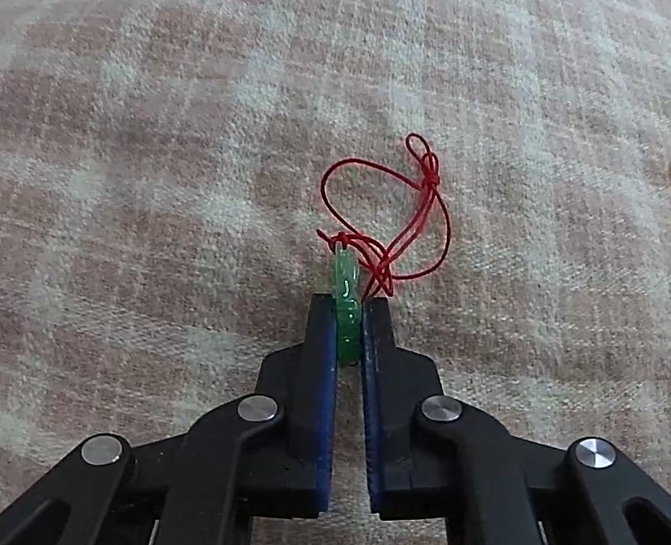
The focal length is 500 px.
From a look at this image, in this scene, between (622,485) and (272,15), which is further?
(272,15)

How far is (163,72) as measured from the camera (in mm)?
148

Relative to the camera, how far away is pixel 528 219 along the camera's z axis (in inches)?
5.93

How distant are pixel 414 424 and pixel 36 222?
11.7 cm

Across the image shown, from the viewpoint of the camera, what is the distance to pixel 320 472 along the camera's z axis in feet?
0.24

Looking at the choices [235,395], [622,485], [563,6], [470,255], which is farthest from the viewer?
[563,6]

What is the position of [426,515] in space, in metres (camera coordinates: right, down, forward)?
(0.014, 0.040, 0.074)

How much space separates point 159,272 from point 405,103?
0.10 metres

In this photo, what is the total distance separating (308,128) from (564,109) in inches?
3.96

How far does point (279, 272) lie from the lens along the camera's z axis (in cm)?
13.4

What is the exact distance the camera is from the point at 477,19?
18.0cm

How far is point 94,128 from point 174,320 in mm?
67

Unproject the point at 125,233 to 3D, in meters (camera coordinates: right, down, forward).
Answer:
(-0.059, -0.009, 0.131)

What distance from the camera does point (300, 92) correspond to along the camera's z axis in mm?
153

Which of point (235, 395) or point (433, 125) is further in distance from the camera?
point (433, 125)

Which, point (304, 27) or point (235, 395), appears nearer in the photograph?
point (235, 395)

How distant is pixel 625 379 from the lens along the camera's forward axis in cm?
13.7

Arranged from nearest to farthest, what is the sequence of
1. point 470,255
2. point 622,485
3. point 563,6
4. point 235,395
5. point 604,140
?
point 622,485 → point 235,395 → point 470,255 → point 604,140 → point 563,6

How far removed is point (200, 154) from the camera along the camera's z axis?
141mm

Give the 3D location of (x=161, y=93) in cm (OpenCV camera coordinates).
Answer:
(-5.6, -5.6, 14.5)

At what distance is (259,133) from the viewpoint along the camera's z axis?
146 millimetres

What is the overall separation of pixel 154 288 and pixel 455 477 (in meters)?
0.09

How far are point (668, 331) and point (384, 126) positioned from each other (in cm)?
12.2
